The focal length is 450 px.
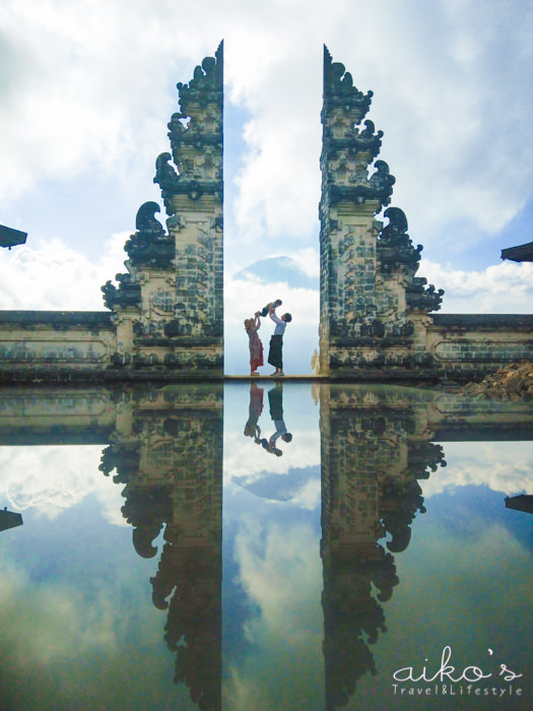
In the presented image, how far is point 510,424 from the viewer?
14.3 ft

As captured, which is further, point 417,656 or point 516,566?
point 516,566

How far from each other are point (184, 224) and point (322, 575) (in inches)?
415

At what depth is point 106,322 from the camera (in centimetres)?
1095

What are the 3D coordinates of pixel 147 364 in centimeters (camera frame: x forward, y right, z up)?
(1079, -285, -21)

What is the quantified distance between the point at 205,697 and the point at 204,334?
1009 centimetres

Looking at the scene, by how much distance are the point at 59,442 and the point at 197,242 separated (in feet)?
26.8

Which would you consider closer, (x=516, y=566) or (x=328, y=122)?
(x=516, y=566)

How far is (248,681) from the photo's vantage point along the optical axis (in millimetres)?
1091

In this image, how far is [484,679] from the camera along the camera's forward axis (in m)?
1.09

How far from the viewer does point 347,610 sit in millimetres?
1333

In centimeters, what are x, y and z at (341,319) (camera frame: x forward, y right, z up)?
(1129, 189, 91)

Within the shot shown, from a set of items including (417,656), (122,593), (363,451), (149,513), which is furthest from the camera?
(363,451)

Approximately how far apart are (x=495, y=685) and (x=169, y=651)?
0.81 meters

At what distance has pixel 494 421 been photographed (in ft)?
14.9

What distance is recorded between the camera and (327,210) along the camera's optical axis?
38.0 ft

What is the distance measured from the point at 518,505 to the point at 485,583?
88 cm

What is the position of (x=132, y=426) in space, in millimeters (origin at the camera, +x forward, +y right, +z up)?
(4246, -1266, -667)

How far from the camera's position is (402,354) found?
11.3m

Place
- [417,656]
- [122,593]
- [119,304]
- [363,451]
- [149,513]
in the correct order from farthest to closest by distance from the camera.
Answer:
[119,304] → [363,451] → [149,513] → [122,593] → [417,656]

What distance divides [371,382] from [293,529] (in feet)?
28.9

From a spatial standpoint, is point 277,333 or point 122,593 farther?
point 277,333

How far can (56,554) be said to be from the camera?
5.61ft
